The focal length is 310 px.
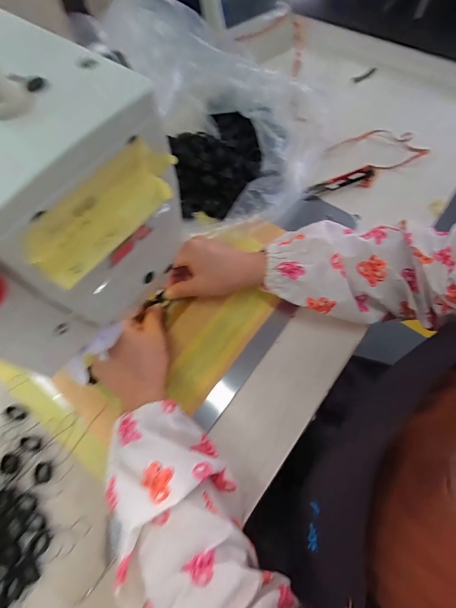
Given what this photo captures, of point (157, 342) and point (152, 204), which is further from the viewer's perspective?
point (157, 342)

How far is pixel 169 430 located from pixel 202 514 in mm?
69

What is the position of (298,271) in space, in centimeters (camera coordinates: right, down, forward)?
(7.3, -3.3, 32.6)

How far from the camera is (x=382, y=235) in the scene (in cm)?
33.7

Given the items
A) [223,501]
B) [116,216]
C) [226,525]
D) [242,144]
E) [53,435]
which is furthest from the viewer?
[242,144]

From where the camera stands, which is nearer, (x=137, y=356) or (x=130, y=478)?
(x=130, y=478)

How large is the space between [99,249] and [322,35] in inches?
27.44

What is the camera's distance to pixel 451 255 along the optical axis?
0.946ft

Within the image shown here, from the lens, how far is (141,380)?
303 millimetres

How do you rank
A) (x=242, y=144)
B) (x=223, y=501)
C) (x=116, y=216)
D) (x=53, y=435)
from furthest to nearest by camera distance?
1. (x=242, y=144)
2. (x=53, y=435)
3. (x=223, y=501)
4. (x=116, y=216)

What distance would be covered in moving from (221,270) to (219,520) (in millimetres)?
228

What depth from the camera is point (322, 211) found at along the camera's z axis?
43.7cm

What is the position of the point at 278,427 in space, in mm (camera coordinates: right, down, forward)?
(52, 127, 325)

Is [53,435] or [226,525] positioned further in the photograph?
[53,435]

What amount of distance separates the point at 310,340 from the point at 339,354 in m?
0.04

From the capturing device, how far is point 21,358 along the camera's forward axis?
198 millimetres

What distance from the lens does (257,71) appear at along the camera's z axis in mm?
401

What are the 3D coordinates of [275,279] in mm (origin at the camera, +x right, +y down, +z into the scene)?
(51, -26, 336)

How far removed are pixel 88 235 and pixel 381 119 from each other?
0.60 metres

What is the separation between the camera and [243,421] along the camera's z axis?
1.074 ft

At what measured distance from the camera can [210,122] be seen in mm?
456

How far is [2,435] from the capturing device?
1.076ft

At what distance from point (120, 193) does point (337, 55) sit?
69.0 cm
